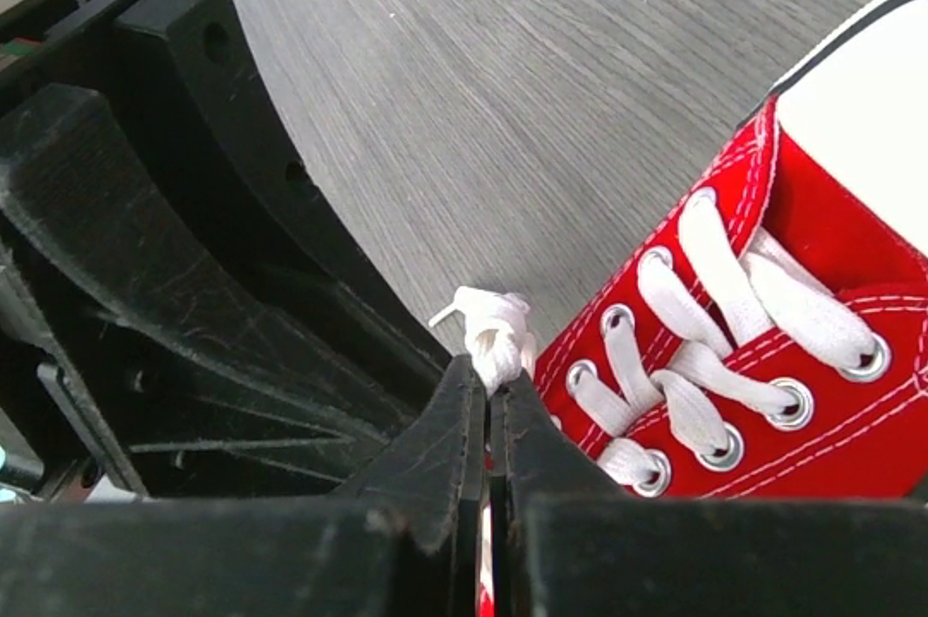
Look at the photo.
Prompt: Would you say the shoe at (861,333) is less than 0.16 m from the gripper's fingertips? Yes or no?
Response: yes

